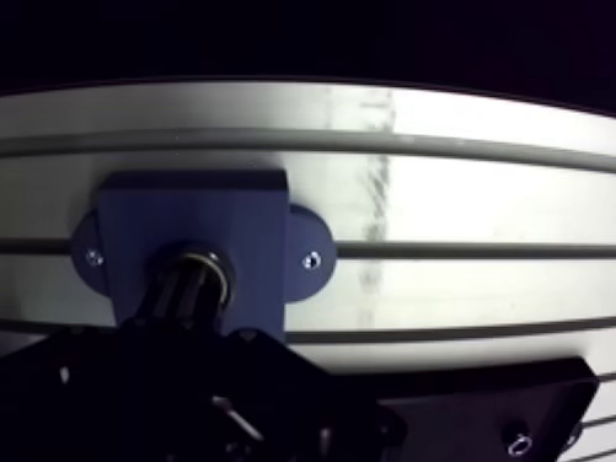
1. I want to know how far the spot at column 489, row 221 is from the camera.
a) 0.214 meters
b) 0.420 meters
a) 0.214 meters
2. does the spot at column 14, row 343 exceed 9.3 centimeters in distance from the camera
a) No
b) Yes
b) Yes
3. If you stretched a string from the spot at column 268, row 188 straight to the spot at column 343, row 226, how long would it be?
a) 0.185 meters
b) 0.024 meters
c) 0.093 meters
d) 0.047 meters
d) 0.047 meters
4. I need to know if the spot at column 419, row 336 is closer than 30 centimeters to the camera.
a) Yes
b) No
a) Yes
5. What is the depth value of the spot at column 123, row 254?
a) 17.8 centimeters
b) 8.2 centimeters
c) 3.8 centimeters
a) 17.8 centimeters
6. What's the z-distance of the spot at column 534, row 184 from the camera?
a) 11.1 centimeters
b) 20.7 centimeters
b) 20.7 centimeters
